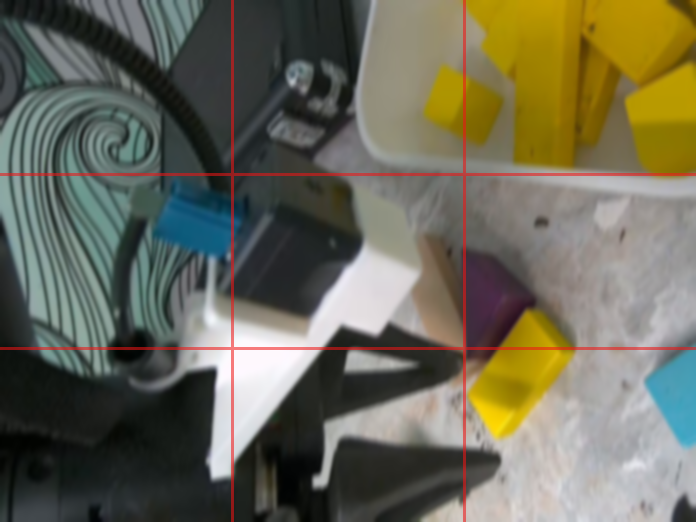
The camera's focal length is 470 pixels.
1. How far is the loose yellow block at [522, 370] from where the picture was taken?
0.229 m
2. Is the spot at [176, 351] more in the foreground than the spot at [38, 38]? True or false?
True
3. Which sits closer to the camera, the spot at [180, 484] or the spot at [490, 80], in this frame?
The spot at [180, 484]
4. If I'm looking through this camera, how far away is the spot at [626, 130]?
0.209 m
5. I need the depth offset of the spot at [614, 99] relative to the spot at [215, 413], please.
0.047 m
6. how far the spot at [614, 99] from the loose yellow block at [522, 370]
0.138 m
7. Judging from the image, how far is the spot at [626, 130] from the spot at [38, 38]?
0.662 m
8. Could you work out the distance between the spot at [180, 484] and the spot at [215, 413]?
0.023 m
